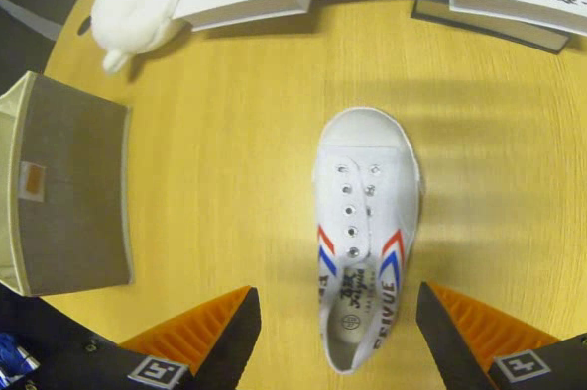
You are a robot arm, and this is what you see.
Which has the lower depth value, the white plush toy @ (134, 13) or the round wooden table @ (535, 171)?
The round wooden table.
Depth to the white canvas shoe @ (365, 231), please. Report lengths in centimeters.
23.2 centimeters.
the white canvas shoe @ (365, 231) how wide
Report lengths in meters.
0.073 meters.
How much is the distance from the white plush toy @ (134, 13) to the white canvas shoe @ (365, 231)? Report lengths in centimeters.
38.0 centimeters.
